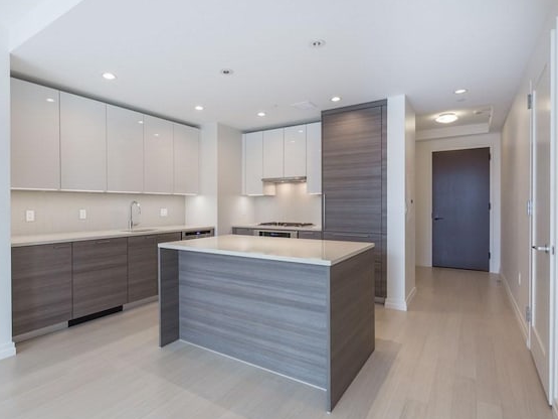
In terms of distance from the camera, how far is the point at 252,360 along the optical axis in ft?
7.86

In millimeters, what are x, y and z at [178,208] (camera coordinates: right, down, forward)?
(-1569, -7, 4971)

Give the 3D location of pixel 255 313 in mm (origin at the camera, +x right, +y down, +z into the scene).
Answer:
(-174, 763, 2369)

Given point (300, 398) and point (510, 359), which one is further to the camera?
point (510, 359)

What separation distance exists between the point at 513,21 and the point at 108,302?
415cm

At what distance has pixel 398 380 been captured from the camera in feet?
7.34

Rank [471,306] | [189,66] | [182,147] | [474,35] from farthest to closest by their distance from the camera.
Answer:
[182,147] → [471,306] → [189,66] → [474,35]

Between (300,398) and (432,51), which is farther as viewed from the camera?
(432,51)

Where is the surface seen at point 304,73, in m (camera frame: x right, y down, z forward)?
(0.22, -1.24, 2.99)

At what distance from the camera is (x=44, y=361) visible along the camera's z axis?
7.81 feet

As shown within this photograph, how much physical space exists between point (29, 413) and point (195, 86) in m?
2.90

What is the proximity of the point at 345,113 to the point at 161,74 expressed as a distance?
7.31ft

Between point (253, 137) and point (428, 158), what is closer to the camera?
point (253, 137)

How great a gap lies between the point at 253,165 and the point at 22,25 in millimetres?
3292

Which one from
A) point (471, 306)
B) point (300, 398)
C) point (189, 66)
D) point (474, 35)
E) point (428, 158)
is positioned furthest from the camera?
point (428, 158)

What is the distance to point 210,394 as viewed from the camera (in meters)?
2.02

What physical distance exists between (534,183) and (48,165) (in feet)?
13.7

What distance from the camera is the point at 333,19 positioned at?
2.13m

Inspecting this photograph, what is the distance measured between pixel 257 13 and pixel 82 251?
8.68ft

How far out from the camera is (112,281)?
3.35 m

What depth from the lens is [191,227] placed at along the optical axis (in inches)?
175

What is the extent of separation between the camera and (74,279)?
3.03 meters

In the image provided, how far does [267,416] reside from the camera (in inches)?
71.7
